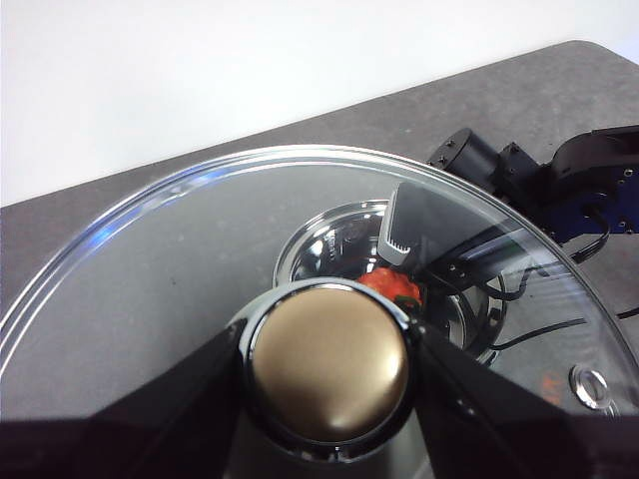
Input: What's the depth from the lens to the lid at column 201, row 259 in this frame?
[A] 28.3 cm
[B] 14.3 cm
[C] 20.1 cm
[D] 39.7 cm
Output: C
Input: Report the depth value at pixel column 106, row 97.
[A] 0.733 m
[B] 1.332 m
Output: A
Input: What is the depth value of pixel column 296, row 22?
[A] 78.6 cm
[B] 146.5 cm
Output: A
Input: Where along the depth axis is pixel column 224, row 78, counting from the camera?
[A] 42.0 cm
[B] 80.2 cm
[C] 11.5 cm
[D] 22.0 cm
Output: B
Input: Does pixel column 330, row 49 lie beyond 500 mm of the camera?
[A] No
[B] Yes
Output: B
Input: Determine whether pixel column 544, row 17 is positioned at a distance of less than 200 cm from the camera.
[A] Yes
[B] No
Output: A
